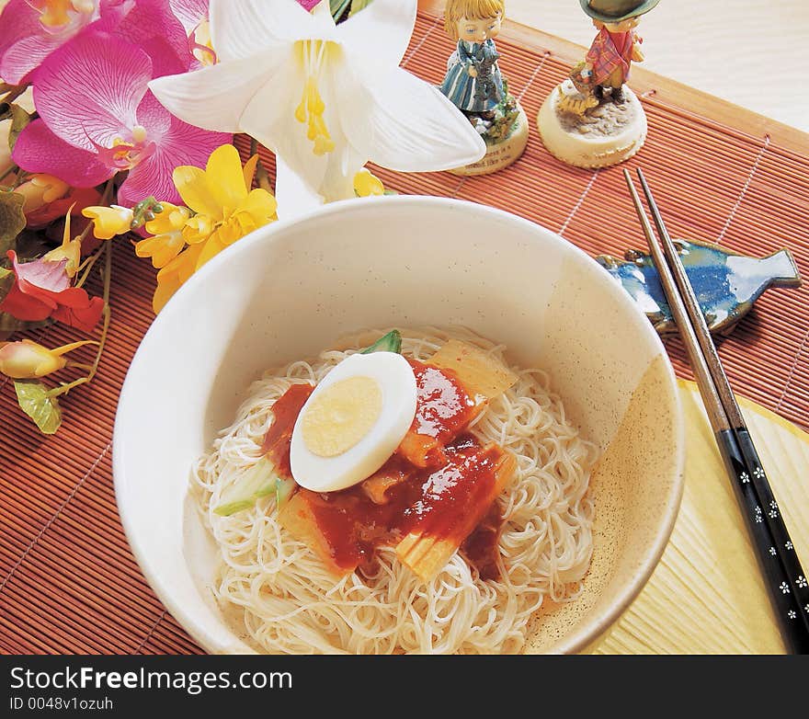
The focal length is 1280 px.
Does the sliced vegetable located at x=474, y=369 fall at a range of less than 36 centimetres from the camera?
No
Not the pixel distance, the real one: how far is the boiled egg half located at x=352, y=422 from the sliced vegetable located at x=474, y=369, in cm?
I'd say 5.5 centimetres.
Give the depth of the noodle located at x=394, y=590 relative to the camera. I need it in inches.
Roughly 16.3 inches from the viewpoint.
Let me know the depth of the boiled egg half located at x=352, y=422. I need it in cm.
42.3 centimetres.
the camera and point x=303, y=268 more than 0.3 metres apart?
Yes
